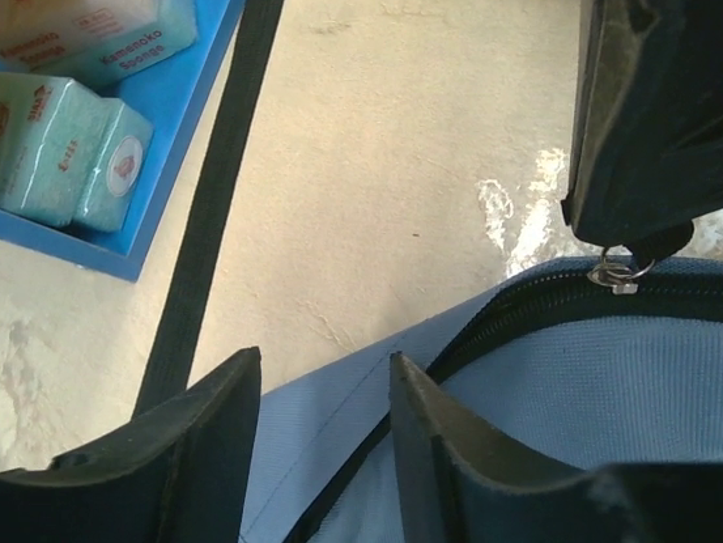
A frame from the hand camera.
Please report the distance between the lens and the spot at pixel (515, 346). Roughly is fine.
15cm
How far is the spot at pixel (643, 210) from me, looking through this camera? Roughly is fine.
10cm
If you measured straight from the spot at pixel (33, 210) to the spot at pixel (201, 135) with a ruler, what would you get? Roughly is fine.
10cm
